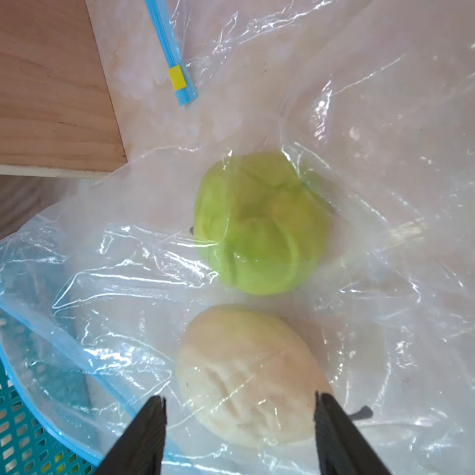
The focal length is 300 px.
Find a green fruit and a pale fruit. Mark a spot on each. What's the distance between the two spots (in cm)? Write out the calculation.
Green fruit: at (262, 220), depth ~ 13.1 cm
Pale fruit: at (250, 377), depth ~ 14.4 cm
Difference across the image ~ 6.9 cm
Depth difference = 14.4 - 13.1 = 1.3 cm
Distance = sqrt(difference across the image**2 + depth difference**2) = sqrt(6.9**2 + 1.3**2) = 7.0 cm
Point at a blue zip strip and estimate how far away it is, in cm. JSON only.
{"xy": [161, 19], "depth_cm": 20.1}
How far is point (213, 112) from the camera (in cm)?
21.1
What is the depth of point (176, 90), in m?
0.214
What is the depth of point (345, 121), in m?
0.164
